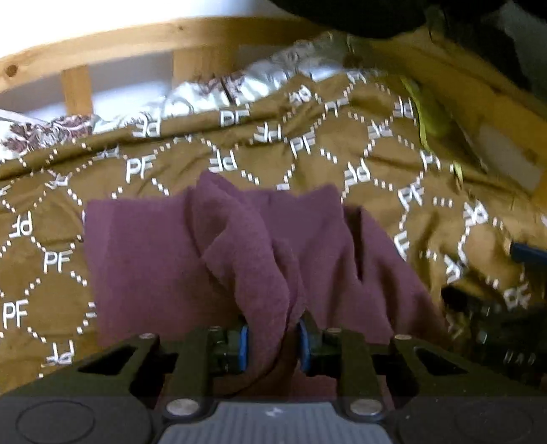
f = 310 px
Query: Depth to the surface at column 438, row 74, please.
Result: approx. 44.3 cm
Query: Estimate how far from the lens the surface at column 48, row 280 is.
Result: approx. 24.5 cm
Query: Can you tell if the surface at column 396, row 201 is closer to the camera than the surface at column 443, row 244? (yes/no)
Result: no
